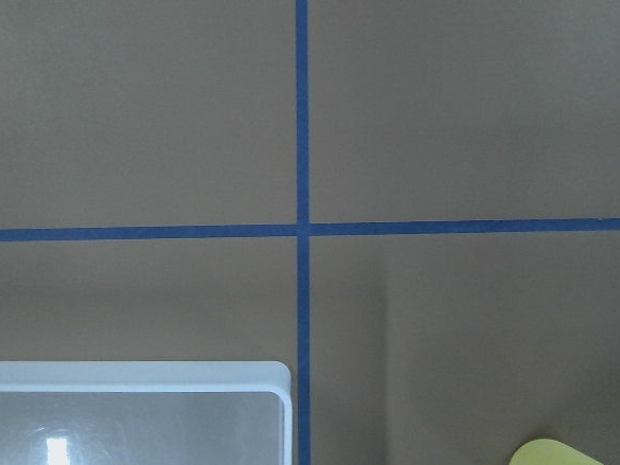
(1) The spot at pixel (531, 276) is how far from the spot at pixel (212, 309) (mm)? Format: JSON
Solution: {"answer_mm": 253}
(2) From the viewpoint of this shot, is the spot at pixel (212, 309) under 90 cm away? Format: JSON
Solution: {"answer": true}
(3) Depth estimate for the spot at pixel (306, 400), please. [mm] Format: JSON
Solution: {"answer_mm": 390}
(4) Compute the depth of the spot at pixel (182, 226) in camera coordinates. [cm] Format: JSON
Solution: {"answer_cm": 40}
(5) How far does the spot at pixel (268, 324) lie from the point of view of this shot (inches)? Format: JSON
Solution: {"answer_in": 15}
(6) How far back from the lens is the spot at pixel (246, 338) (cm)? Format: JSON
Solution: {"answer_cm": 39}
